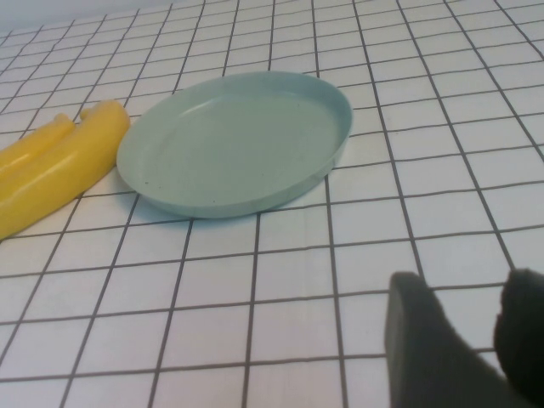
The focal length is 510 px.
Question: How far away from the viewer does point <422, 250> sit? I need it in millimetres.
Answer: 314 mm

Question: How far away from the viewer does point <472, 73> sit? I need it in millimetres.
Answer: 465 mm

Question: How far away from the viewer does point <436, 55> sit? I need it in millimetres.
Answer: 503 mm

